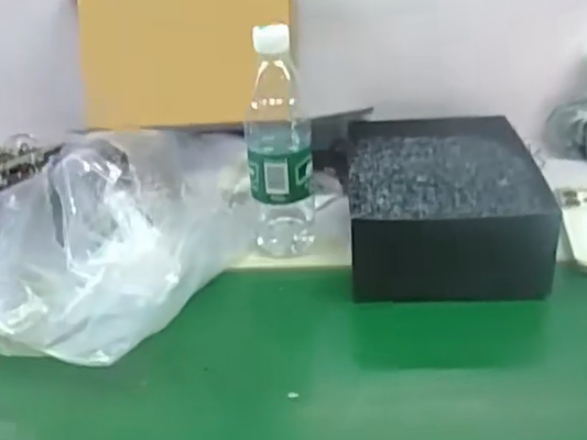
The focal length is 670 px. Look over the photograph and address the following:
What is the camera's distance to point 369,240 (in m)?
0.60

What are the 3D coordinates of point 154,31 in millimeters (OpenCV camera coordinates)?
(-156, -213, 751)

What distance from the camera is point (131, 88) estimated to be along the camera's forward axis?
2.474ft

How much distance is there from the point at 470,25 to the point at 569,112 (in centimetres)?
30.2

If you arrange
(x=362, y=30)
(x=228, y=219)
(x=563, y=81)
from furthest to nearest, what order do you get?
(x=362, y=30)
(x=563, y=81)
(x=228, y=219)

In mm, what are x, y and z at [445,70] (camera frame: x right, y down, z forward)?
(249, -244, 1094)

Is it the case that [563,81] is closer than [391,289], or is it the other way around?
[391,289]

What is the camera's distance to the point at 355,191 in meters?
0.64

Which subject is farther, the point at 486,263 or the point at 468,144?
the point at 468,144

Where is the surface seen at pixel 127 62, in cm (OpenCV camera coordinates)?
(-18.5, -17.6, 74.2)

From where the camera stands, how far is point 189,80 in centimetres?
78.4

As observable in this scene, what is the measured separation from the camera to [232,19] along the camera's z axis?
0.78 m

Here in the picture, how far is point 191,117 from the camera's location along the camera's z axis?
0.79m

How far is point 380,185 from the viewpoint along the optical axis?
25.57 inches

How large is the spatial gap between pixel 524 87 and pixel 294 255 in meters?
0.56

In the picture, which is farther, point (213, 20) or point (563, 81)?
point (563, 81)

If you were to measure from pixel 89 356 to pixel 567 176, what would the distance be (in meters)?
0.56

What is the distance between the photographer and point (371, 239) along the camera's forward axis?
602 mm

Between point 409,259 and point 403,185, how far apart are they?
7.9 centimetres

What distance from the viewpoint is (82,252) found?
63.3 centimetres

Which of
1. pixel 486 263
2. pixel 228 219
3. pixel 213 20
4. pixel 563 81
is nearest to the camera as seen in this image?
pixel 486 263

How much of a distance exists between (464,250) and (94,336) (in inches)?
12.90

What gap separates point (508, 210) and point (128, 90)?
0.43 metres
